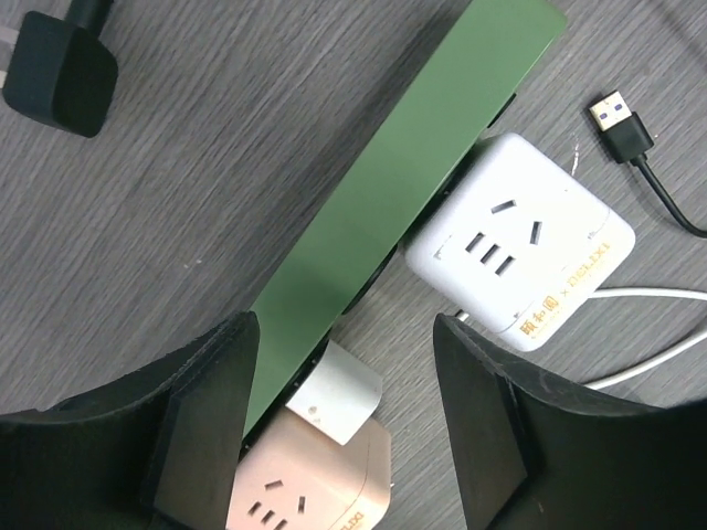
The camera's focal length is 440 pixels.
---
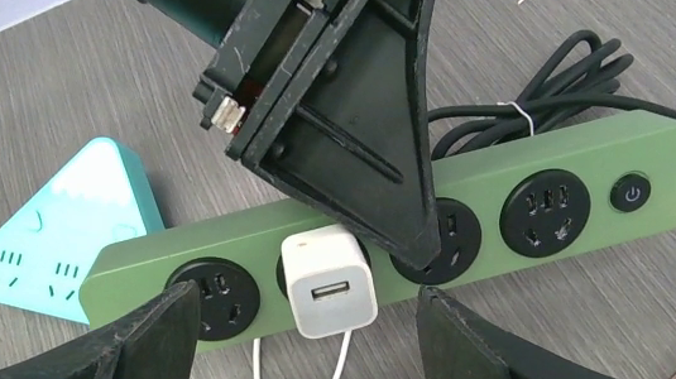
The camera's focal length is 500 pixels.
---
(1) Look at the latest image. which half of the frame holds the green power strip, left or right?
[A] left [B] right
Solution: B
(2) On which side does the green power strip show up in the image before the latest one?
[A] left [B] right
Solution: B
